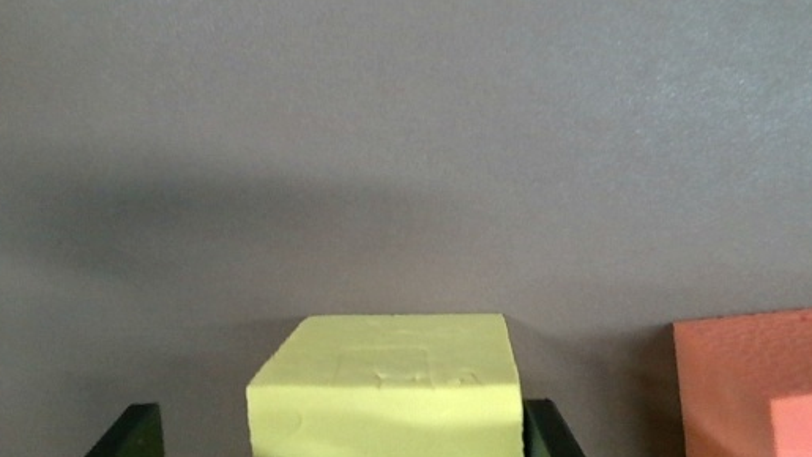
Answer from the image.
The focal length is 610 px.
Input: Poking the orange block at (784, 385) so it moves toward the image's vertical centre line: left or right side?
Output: Right
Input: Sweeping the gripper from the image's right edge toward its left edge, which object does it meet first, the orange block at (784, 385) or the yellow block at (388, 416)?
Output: The orange block
